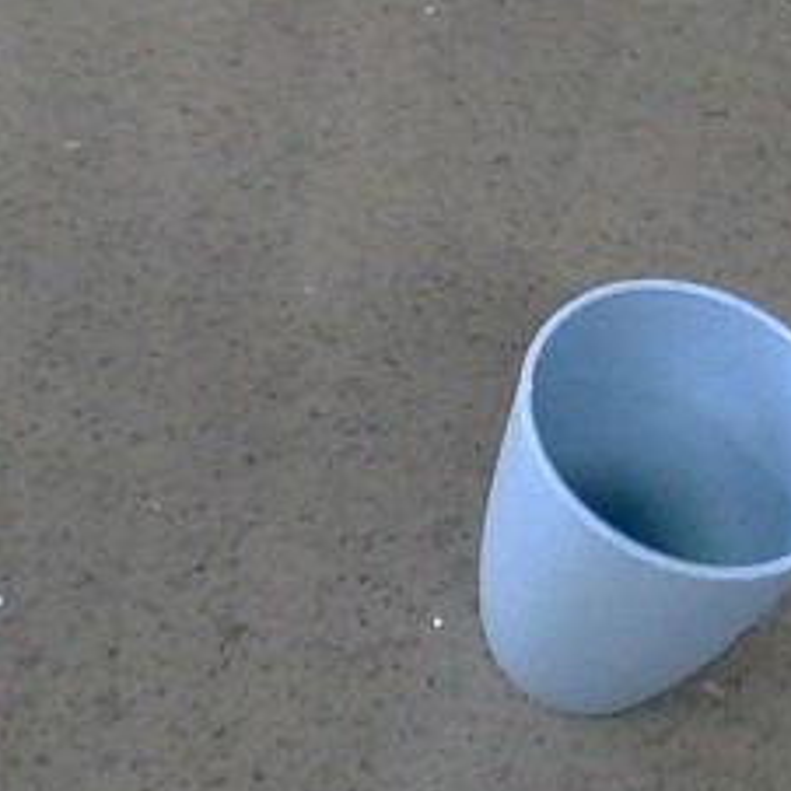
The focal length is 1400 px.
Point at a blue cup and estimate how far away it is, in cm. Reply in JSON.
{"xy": [684, 456], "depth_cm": 35.6}
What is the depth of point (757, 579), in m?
0.271
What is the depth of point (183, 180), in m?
0.458
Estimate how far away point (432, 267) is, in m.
0.450
